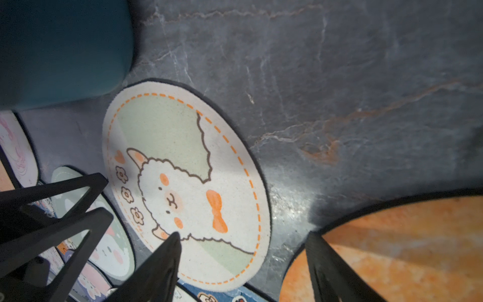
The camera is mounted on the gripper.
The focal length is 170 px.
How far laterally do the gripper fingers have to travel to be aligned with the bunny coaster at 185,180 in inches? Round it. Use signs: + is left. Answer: 2
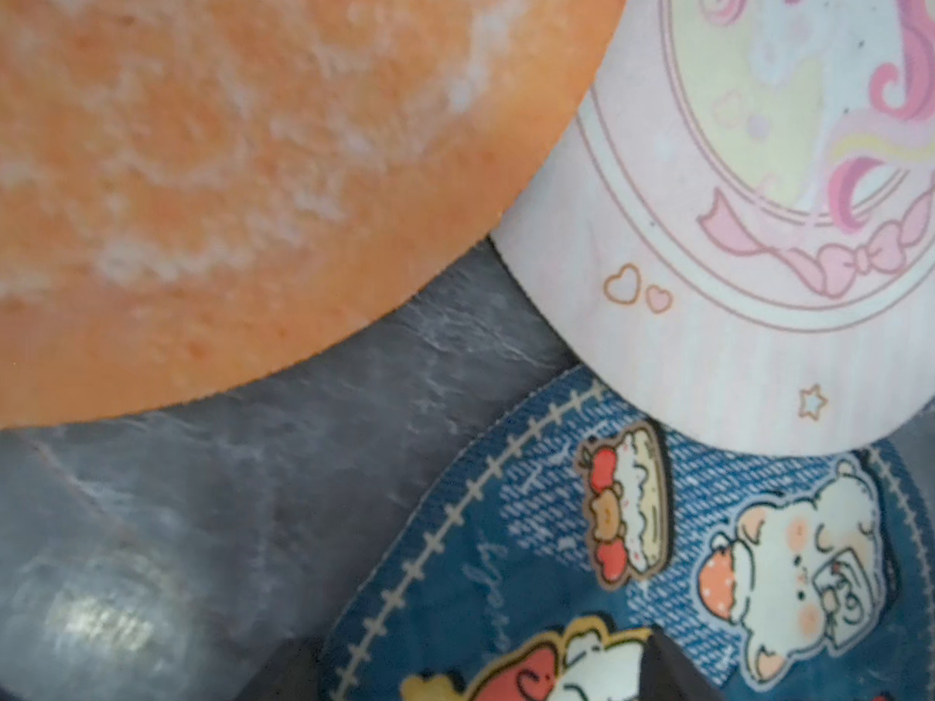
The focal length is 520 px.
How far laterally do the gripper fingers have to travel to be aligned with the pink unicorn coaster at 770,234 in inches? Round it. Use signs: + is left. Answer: -3
